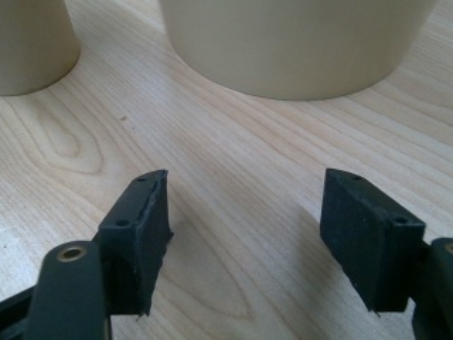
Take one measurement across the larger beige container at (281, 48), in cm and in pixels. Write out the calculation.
Actual size ≈ 10.8 cm
Edge pixels: (174, 49), (406, 49)
Size in pixels = 406 - 174 = 232 px
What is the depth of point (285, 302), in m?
0.096
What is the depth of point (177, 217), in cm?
11.1
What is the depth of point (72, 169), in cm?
12.1
